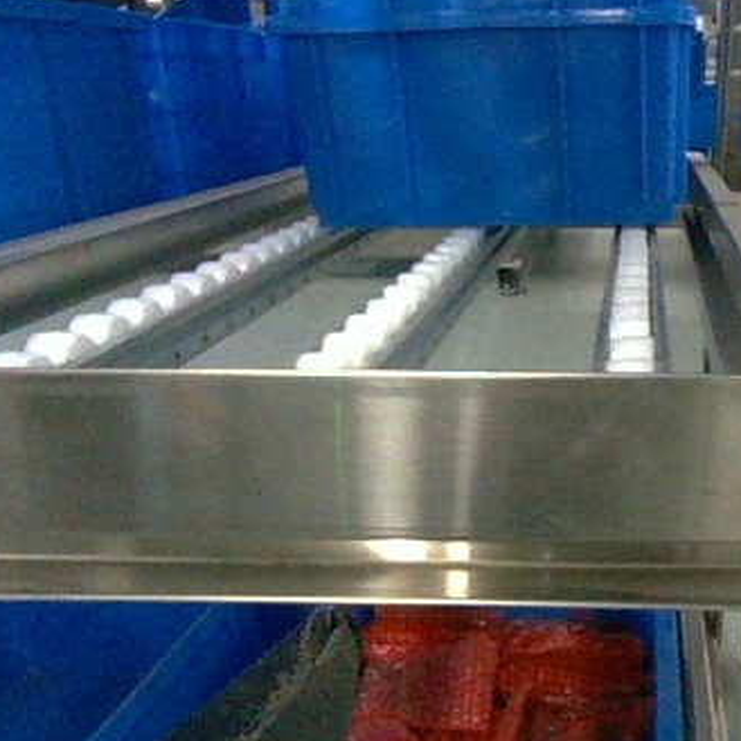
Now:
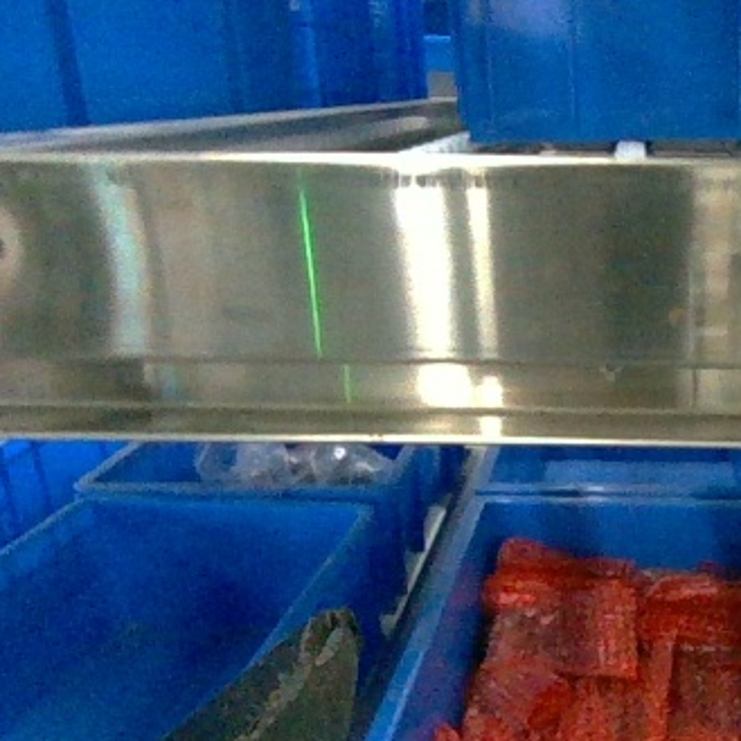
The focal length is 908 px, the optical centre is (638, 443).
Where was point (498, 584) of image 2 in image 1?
[372, 635]
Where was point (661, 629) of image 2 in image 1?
[520, 681]
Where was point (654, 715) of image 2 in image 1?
out of view
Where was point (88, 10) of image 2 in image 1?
out of view
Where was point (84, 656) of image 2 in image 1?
out of view
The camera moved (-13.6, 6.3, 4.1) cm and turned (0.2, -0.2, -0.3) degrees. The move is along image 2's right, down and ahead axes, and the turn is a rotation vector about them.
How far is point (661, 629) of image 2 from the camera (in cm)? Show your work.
Same point in image 1: (520, 681)
Lens distortion: small
Without the rotation = (520, 681) rotated by (-0.2, 0.2, 0.3) degrees = (522, 684)
Parallax in x = 522 - 661 = -139 px
Pixels from centre = 522 - 638 = -116 px
Depth = (focal length * move right - pixels from centre * move ahead) / parallax = (908 * (-13.6) - (-116) * 4.1) / (-139) = (-12348.8 - (-475.6)) / (-139) = -11873.2 / (-139) = 85.4 cm
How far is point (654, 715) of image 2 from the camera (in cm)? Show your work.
Same point in image 1: out of view, so can't triangulate
Depth by eye ~ 73.2 cm
